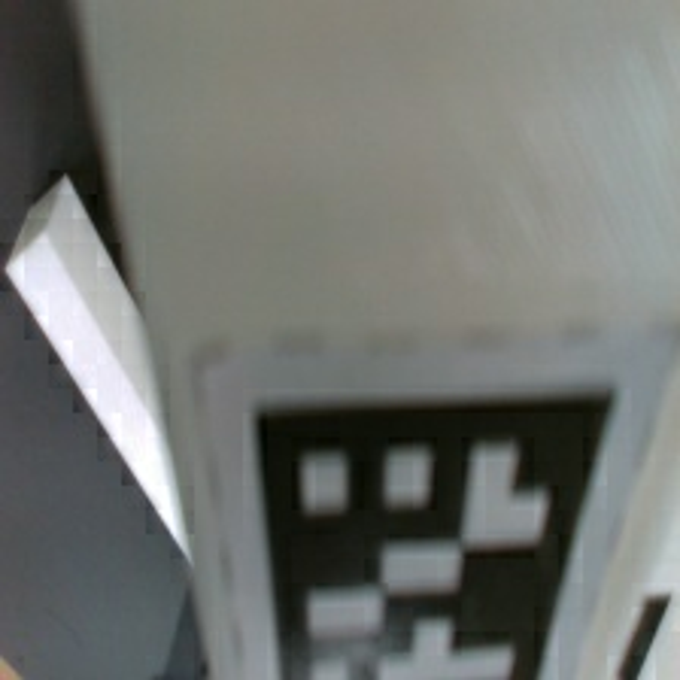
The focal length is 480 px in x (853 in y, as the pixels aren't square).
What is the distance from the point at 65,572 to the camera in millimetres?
310

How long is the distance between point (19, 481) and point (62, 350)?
0.326ft

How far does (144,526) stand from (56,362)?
0.083m

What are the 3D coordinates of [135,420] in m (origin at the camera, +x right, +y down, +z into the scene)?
(-0.103, 0.024, 0.237)

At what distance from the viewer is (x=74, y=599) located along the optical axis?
1.051ft

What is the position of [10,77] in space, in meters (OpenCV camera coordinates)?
(-0.143, -0.062, 0.205)

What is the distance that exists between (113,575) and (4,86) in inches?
7.37

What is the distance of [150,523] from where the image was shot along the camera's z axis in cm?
30.7

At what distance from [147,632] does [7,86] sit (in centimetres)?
22.5

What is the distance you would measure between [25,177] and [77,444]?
0.095 metres

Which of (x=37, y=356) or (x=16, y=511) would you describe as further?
(x=16, y=511)

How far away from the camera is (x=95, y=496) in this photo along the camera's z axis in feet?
0.960

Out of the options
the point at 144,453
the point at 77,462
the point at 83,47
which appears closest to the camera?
the point at 83,47

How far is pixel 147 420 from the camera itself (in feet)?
0.780

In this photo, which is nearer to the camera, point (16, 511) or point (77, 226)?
point (77, 226)

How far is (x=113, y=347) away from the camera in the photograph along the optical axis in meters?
0.220

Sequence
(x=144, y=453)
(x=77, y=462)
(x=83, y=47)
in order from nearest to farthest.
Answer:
(x=83, y=47) < (x=144, y=453) < (x=77, y=462)

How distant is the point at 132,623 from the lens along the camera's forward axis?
0.337 meters

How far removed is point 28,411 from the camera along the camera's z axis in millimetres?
265

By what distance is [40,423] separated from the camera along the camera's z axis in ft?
0.883

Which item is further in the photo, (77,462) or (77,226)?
(77,462)

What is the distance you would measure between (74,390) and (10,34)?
11.0cm

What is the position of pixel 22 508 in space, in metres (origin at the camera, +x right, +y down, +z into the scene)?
(-0.193, 0.059, 0.288)
